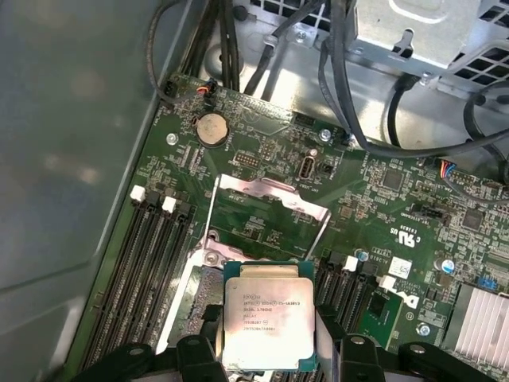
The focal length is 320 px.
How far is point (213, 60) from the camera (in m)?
0.226
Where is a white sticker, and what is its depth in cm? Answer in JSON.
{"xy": [402, 267], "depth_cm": 20.4}
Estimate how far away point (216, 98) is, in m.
0.210
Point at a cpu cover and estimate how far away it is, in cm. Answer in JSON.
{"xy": [270, 192], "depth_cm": 20.6}
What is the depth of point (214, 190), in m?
0.201
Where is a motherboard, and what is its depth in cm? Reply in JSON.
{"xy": [358, 192], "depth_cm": 20.7}
